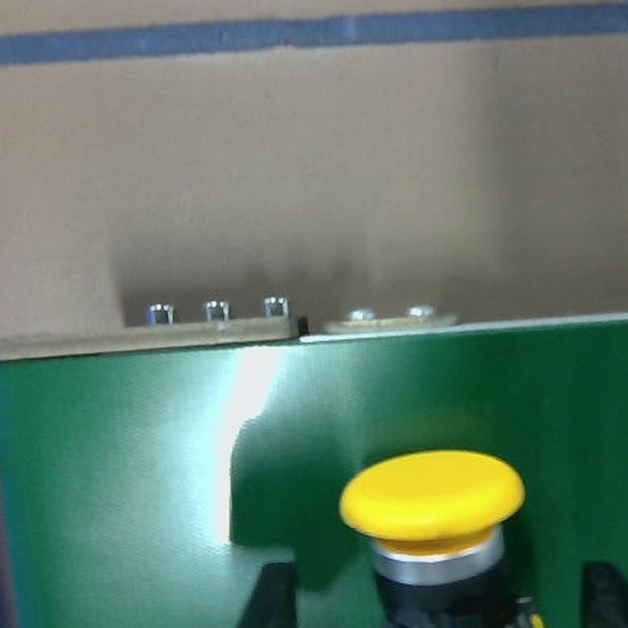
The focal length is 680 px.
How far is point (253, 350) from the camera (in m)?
0.174
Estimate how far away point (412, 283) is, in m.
0.232
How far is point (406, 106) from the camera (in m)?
0.224
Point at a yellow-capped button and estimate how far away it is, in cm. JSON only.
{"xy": [432, 495], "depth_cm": 15.1}
